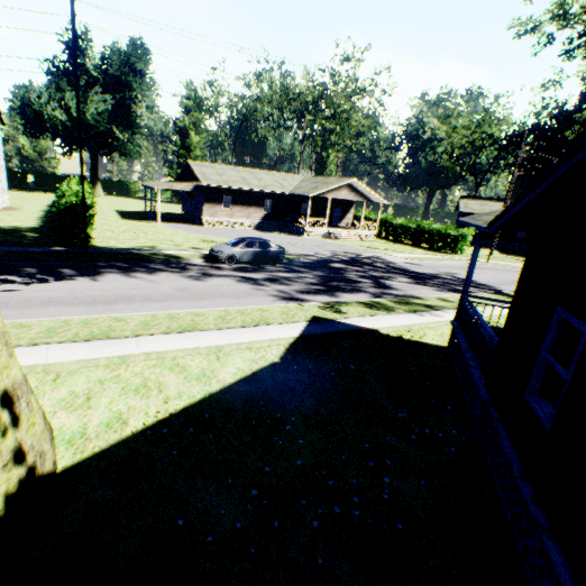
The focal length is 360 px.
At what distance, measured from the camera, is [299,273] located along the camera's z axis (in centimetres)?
2230

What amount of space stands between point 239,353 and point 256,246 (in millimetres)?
13008

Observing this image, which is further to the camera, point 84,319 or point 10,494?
point 84,319

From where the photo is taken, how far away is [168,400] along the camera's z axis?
7998 millimetres

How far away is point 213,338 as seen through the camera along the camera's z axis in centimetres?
1130

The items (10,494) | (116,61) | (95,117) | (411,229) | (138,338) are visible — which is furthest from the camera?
(116,61)

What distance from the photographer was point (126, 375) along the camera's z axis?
8759 mm

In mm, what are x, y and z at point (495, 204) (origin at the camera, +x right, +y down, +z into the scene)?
(28427, -12306, 52315)

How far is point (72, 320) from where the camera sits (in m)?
11.3

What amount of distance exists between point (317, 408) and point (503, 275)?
27625mm

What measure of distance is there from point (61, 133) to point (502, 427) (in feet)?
222

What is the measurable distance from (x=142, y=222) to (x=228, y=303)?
86.3 ft

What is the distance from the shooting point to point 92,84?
5999cm

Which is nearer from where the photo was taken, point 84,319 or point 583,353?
point 583,353

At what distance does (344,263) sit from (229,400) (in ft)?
66.6

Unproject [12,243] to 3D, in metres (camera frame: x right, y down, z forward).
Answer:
(-17.04, -3.03, 21.26)

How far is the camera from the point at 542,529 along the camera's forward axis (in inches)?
182

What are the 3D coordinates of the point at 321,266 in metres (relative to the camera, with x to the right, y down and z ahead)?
(1.97, -1.80, 25.07)

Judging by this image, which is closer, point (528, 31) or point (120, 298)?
point (120, 298)

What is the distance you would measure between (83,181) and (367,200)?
1242 inches

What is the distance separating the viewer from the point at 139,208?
51797mm

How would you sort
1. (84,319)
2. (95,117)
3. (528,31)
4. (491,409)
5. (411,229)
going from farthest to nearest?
(95,117) → (411,229) → (528,31) → (84,319) → (491,409)

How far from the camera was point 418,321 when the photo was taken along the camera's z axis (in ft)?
50.8
